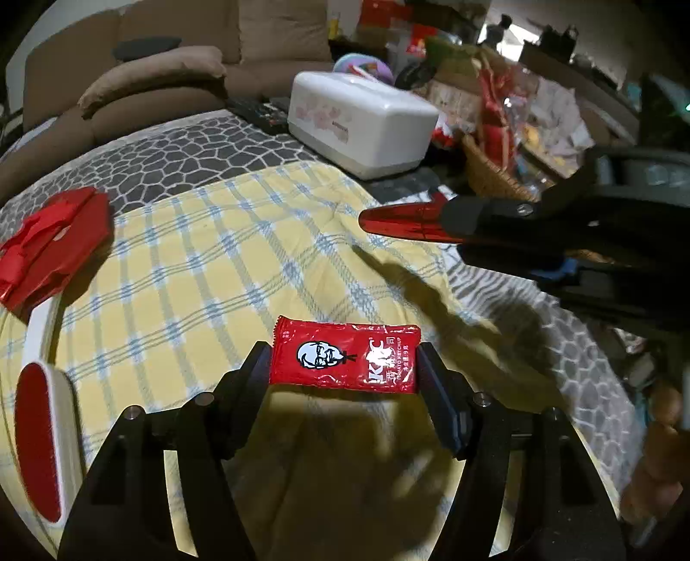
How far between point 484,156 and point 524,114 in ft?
0.673

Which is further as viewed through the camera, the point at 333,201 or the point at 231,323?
the point at 333,201

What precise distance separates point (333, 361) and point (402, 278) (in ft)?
0.328

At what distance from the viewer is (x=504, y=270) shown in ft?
0.352

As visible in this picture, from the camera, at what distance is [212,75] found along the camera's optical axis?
1.846 ft

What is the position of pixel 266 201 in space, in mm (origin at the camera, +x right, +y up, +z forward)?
(-68, 69, 224)

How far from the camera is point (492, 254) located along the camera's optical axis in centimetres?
10.9

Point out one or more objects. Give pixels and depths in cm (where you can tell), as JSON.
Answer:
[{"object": "yellow checked cloth", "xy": [207, 276], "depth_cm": 16.5}, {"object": "ketchup packet", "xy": [345, 359], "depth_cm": 11.7}, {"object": "lint brush", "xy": [41, 436]}, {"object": "red gift box", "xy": [52, 246]}]

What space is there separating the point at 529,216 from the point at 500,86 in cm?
39.3

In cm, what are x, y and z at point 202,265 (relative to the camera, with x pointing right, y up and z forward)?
(-9.9, 1.0, 17.0)

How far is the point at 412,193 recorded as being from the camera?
0.951 feet

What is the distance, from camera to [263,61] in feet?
3.105

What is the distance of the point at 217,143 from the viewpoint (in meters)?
0.294

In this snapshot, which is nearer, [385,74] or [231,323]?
[231,323]

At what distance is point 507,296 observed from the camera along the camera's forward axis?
0.213 metres

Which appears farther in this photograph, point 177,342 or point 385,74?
point 385,74

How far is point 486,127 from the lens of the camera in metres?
0.285

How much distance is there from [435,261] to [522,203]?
0.139 m
